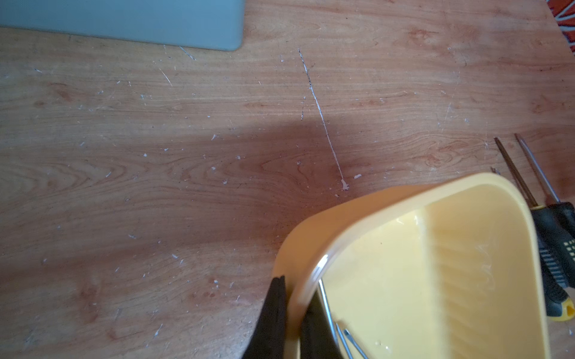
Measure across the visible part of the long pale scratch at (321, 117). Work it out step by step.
Real span ~ 17.7 cm
Edges: (300, 51), (346, 190)
Apparent span = sqrt((346 - 300)**2 + (190 - 51)**2) = 146 px
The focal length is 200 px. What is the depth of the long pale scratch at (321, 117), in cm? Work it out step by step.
Distance = focal length * real span / apparent span = 200 * 17.7 / 146 = 24.2 cm
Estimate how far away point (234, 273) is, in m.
0.204
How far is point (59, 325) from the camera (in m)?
0.171
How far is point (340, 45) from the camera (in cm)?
27.7
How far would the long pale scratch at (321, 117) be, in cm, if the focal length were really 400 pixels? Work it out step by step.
Distance = focal length * real span / apparent span = 400 * 17.7 / 146 = 48.5 cm
